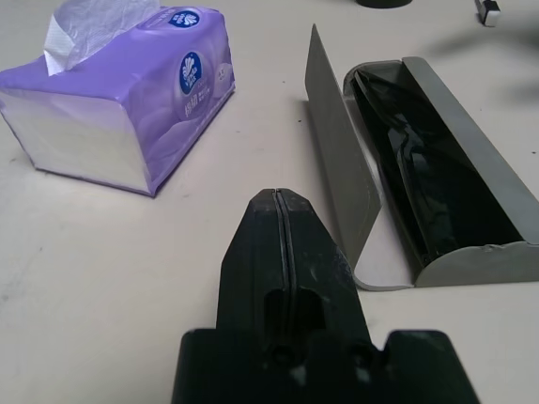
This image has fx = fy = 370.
In the real world, how wide is the box seen at (x=114, y=121)? Answer: 3 inches
how long is the thing, the box seen at (x=114, y=121) Answer: 6 inches
What's the distance from my viewpoint to the box seen at (x=114, y=121)? Answer: 7 inches
